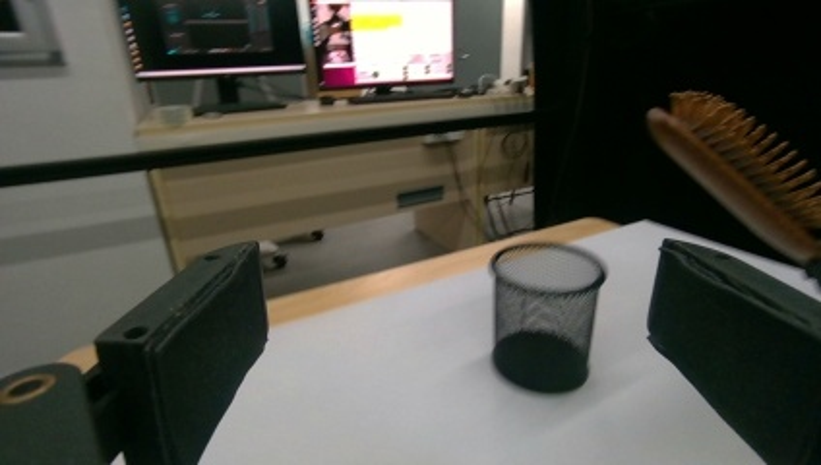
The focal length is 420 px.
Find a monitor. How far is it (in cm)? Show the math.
Pixel: (384, 39)
Endpoints: (314, 46), (454, 46)
Span in the image = 454 - 314 = 140 px
Physical span ~ 60.6 cm
Depth = focal length * physical span / span in the image = 420 * 60.6 / 140 = 181.8 cm
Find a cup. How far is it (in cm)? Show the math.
Pixel: (548, 276)
Endpoints: (547, 245), (547, 390)
Span in the image = 390 - 245 = 145 px
Physical span ~ 12.2 cm
Depth = focal length * physical span / span in the image = 420 * 12.2 / 145 = 35.3 cm
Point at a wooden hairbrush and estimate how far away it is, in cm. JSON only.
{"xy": [750, 173], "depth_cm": 26.7}
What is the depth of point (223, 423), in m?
0.32
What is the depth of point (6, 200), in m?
1.10
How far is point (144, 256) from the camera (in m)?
1.29
